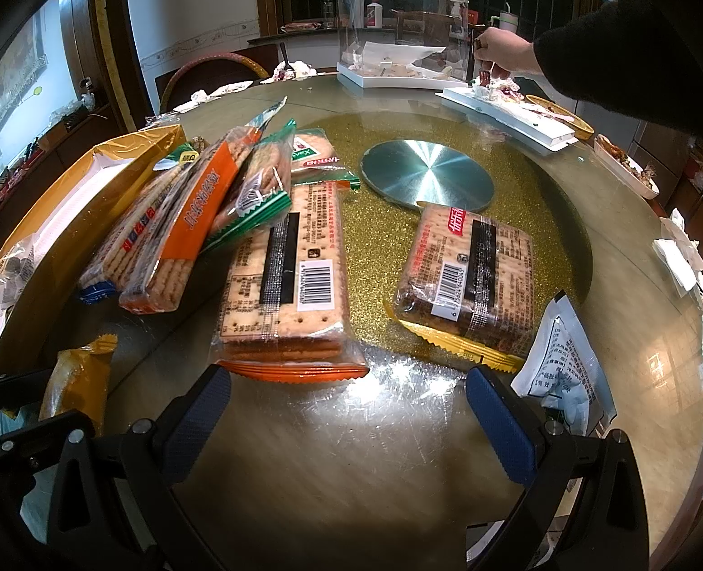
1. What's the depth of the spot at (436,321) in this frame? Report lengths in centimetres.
around 11.3 centimetres
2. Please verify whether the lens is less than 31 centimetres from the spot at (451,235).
yes
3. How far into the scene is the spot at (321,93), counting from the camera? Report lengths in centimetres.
around 40.0 centimetres
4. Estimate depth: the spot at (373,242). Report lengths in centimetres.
around 17.4 centimetres
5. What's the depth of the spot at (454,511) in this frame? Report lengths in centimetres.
around 9.8 centimetres
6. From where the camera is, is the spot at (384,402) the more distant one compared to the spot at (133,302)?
yes
